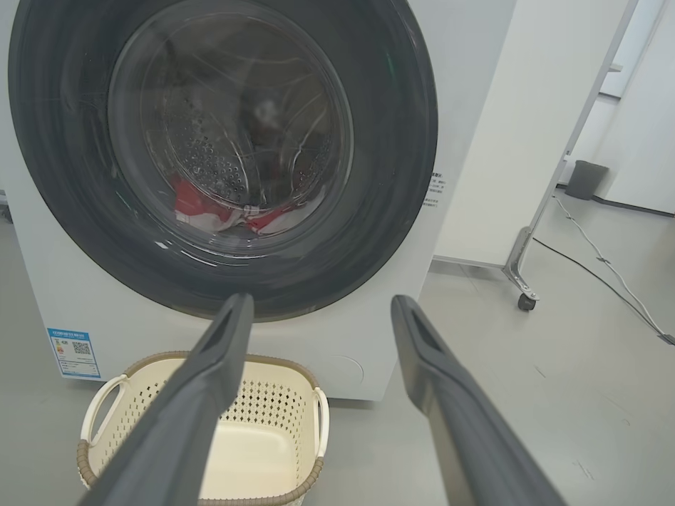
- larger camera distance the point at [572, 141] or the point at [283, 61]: the point at [572, 141]
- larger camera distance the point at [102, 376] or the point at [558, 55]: the point at [558, 55]
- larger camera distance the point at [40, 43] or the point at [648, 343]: the point at [648, 343]
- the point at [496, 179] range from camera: 116.2 cm
